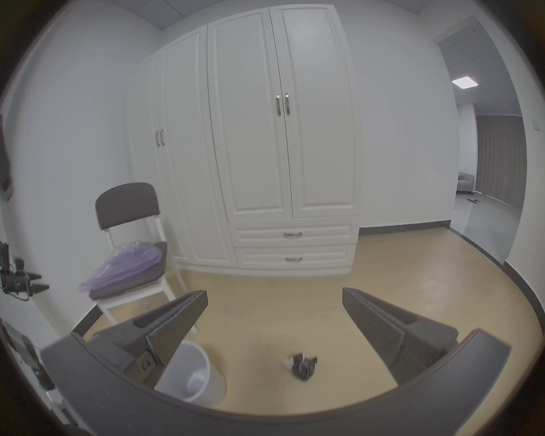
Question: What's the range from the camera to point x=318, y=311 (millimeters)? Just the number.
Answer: 707

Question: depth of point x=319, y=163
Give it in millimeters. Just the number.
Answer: 705

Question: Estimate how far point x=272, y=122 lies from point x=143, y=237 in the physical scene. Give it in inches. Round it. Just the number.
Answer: 60

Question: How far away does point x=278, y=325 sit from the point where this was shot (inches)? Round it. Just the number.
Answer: 26

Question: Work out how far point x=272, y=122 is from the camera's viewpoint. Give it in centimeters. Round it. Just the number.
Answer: 66

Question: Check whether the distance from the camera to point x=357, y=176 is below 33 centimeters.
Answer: No

